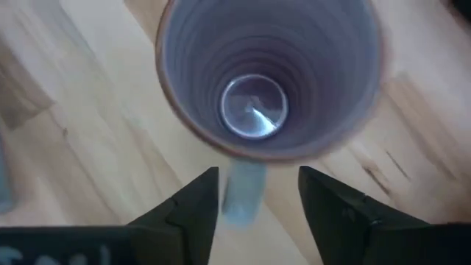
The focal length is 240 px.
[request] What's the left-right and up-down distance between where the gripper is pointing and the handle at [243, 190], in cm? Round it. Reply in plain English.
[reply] To point right at the handle at [243, 190], I need to shift 1cm left and 5cm down.
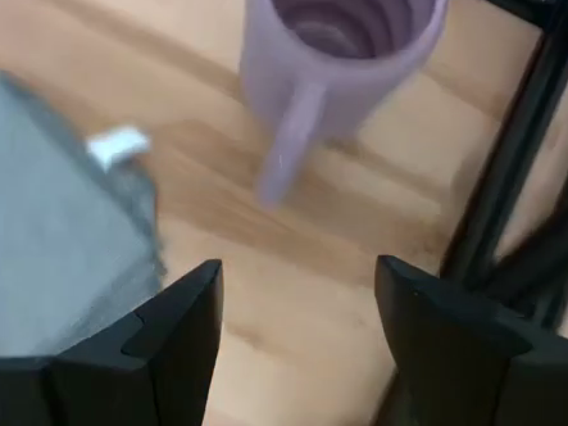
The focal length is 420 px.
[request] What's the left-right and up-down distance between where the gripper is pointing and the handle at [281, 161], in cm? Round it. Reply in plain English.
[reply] To point right at the handle at [281, 161], I need to shift 0cm left and 1cm up.
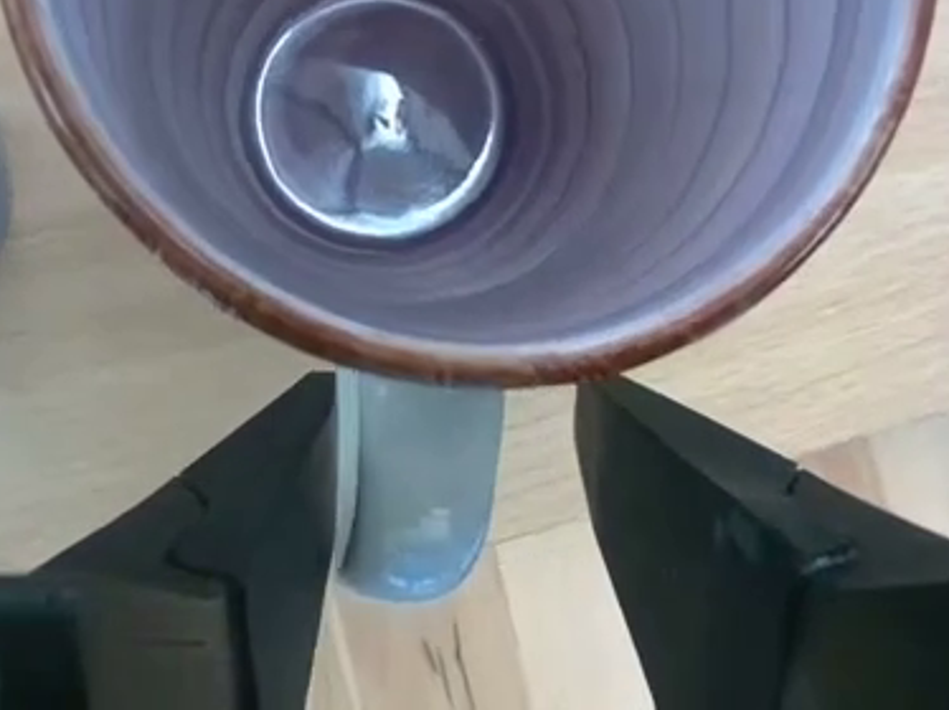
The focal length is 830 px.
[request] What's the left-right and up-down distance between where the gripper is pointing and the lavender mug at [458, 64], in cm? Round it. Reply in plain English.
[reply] To point right at the lavender mug at [458, 64], I need to shift 0cm right and 4cm up.
